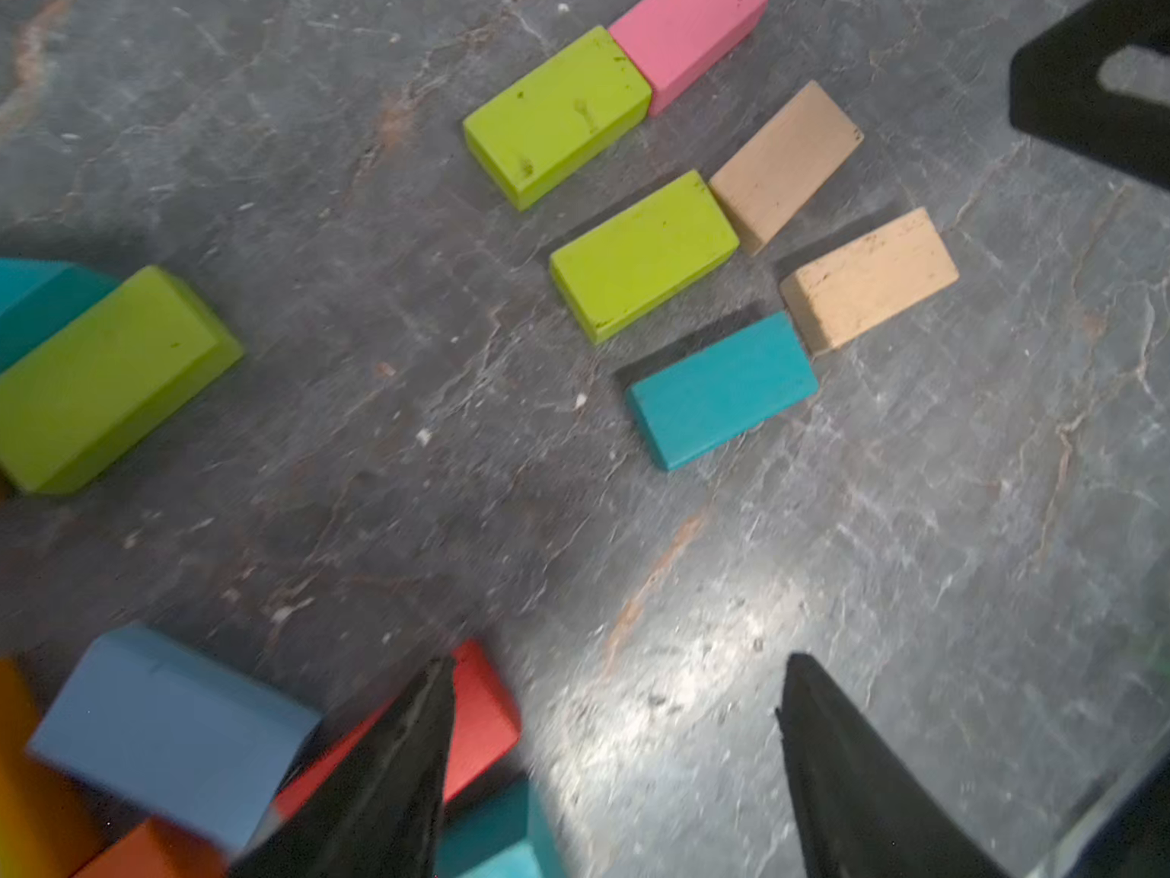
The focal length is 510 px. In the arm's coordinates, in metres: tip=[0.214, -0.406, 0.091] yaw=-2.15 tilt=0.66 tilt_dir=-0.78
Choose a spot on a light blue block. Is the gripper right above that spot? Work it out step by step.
Light blue block: pixel (170, 732)
Where the gripper would land: (580, 612)
Error right in the image ≈ -0.109 m
Error up in the image ≈ -0.021 m
Image right, in the arm's axes = (cos(yaw), sin(yaw)) = (cos(-2.15), sin(-2.15)) = (-0.547, -0.837)
Image up, in the arm's axes = (-sin(yaw), cos(yaw)) = (0.837, -0.547)
Move = error right · image right + error up · image up = -0.109 · (-0.547, -0.837) + (-0.021) · (0.837, -0.547) = (0.042, 0.103) m
New position = tip + move = (0.214, -0.406) + (0.042, 0.103) = (0.256, -0.303) m
Distance to move = √(0.042² + 0.103²) = 0.111 m
Lined up (within 0.02 m)? 0.111 ≥ 0.02, so no
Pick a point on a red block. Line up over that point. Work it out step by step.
Red block: pixel (484, 715)
Where the gripper would land: (580, 612)
Error right in the image ≈ -0.029 m
Error up in the image ≈ -0.021 m
Image right, in the arm's axes = (cos(yaw), sin(yaw)) = (cos(-2.15), sin(-2.15)) = (-0.547, -0.837)
Image up, in the arm's axes = (-sin(yaw), cos(yaw)) = (0.837, -0.547)
Move = error right · image right + error up · image up = -0.029 · (-0.547, -0.837) + (-0.021) · (0.837, -0.547) = (-0.002, 0.036) m
New position = tip + move = (0.214, -0.406) + (-0.002, 0.036) = (0.212, -0.370) m
Distance to move = √((-0.002)² + 0.036²) = 0.036 m
Lined up already (within 0.02 m)? 0.036 ≥ 0.02, so no
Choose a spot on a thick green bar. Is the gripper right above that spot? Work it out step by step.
Thick green bar: pixel (100, 381)
Where the gripper would land: (580, 612)
Error right in the image ≈ -0.135 m
Error up in the image ≈ 0.066 m
Image right, in the arm's axes = (cos(yaw), sin(yaw)) = (cos(-2.15), sin(-2.15)) = (-0.547, -0.837)
Image up, in the arm's axes = (-sin(yaw), cos(yaw)) = (0.837, -0.547)
Move = error right · image right + error up · image up = -0.135 · (-0.547, -0.837) + 0.066 · (0.837, -0.547) = (0.129, 0.077) m
New position = tip + move = (0.214, -0.406) + (0.129, 0.077) = (0.343, -0.329) m
Distance to move = √(0.129² + 0.077²) = 0.150 m
Lined up (within 0.02 m)? 0.150 ≥ 0.02, so no
